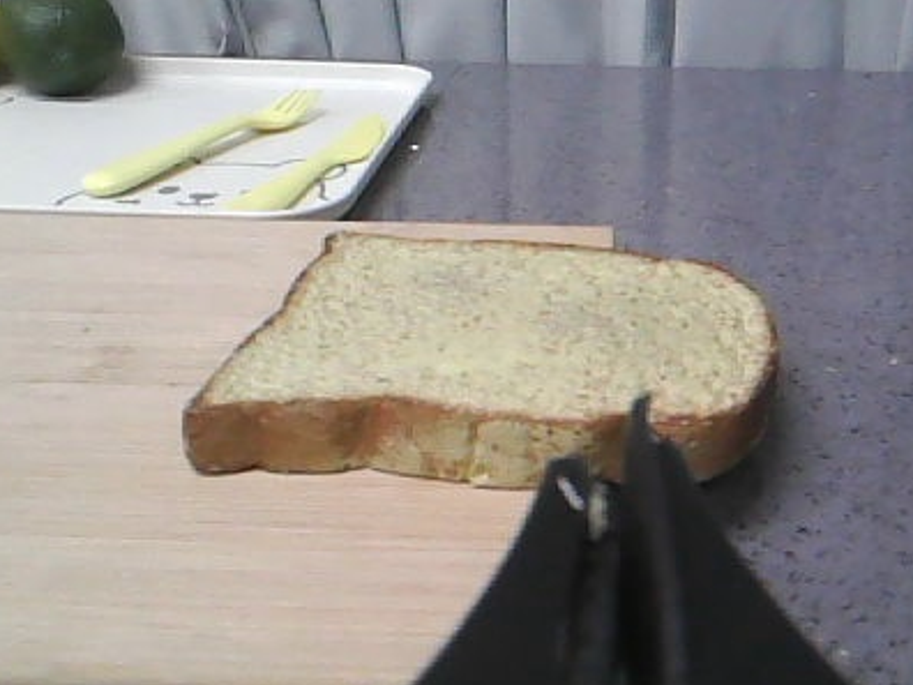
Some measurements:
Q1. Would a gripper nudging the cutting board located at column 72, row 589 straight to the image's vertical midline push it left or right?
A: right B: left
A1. A

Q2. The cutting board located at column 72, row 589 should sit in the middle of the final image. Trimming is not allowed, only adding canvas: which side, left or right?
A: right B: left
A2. B

